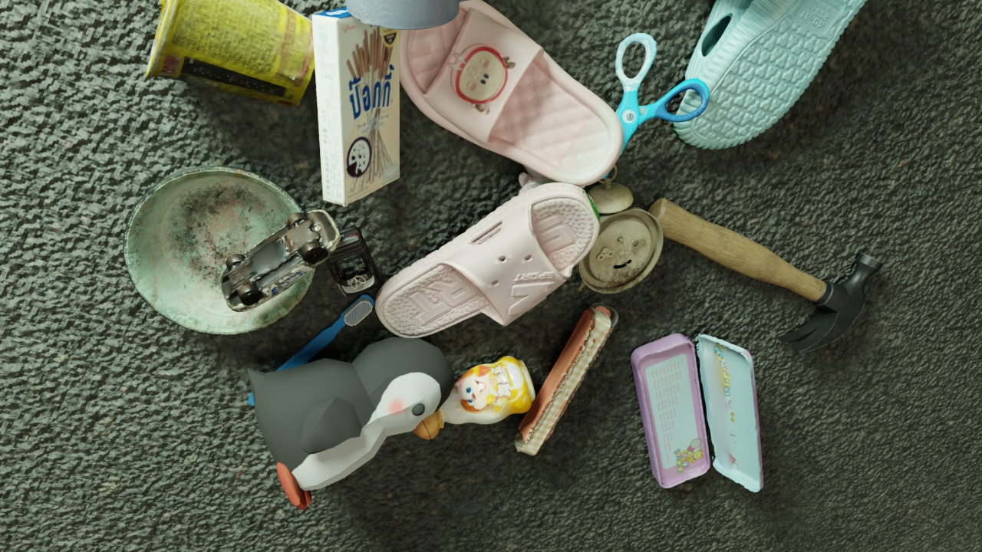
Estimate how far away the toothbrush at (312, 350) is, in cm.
69.9
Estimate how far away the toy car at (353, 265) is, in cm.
64.5
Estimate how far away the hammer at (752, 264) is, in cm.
78.1
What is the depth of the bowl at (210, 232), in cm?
62.1
